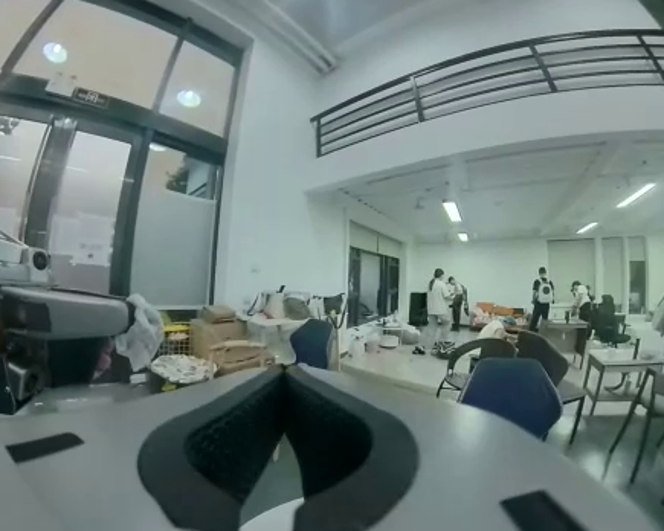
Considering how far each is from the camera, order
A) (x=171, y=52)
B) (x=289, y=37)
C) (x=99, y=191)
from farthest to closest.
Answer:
1. (x=289, y=37)
2. (x=171, y=52)
3. (x=99, y=191)

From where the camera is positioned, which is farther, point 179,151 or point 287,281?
point 287,281

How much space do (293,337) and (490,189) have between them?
14.648 feet

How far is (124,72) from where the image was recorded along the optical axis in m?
1.623

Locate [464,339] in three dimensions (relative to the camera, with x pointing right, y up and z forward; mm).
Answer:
(4247, -2336, 7009)

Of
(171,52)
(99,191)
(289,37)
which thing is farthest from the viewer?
(289,37)

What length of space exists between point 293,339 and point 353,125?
137.13 inches

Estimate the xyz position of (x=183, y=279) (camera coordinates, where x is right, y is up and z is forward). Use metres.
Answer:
(-1.900, -0.217, 2.594)

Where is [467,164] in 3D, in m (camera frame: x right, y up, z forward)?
(2.032, 1.418, 3.075)

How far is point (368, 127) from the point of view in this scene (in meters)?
3.398

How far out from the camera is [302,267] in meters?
3.923

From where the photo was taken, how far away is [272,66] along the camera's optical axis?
3.190 m

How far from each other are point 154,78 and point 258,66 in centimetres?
175.4

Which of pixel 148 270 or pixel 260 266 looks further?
pixel 260 266

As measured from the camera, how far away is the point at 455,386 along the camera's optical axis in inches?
73.42

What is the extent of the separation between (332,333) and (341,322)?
4.142 ft

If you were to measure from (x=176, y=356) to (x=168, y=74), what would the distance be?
3759mm

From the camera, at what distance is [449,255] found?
8516mm

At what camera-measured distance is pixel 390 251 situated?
782.6 centimetres

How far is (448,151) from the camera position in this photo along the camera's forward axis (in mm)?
2642

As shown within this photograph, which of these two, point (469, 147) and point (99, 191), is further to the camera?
point (469, 147)

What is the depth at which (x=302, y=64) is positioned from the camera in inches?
151.20

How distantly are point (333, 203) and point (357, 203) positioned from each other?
1.028 meters
